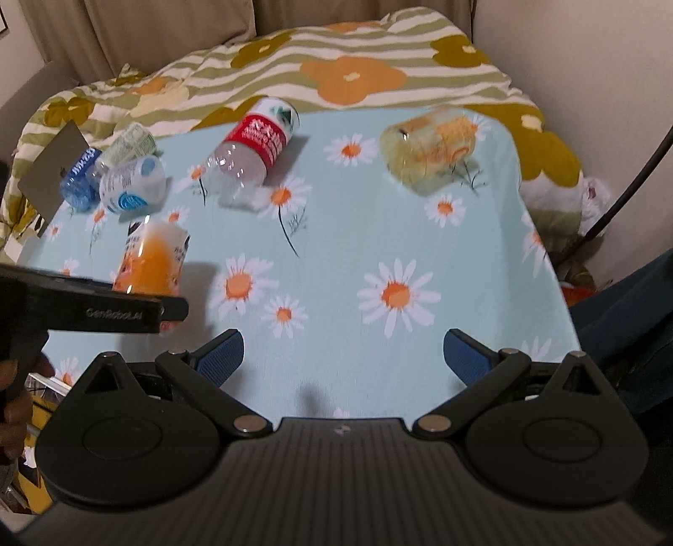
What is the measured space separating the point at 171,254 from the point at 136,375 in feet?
0.53

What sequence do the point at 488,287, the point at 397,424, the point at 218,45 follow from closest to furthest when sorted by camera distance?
1. the point at 397,424
2. the point at 488,287
3. the point at 218,45

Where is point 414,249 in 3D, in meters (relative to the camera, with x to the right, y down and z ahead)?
(0.061, -0.010, 0.261)

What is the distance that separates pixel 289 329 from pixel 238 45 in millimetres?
1303

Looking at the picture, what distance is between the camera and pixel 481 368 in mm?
98

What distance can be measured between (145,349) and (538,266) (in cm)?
32.6

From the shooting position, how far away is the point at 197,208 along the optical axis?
0.32 meters

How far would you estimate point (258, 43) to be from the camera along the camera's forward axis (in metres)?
1.00

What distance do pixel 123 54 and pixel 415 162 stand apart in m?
1.81

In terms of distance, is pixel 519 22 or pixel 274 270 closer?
pixel 274 270

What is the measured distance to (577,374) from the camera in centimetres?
6.9

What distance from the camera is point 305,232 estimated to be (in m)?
0.28

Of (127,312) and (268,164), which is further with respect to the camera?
(268,164)

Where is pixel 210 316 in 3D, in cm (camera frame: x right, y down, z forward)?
(-11.2, 4.7, 24.8)

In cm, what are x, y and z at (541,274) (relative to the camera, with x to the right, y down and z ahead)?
(13.4, 0.9, 18.0)

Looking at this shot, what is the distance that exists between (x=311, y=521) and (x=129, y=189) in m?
0.37

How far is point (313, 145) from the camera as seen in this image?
34.5 cm

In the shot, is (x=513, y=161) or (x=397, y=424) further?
(x=513, y=161)

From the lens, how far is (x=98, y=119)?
0.80 metres

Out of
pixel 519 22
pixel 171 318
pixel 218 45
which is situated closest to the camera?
pixel 171 318

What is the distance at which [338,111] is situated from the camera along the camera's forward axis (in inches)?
14.97

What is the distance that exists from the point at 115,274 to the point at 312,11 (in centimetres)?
137.9

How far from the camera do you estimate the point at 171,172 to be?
0.36 m
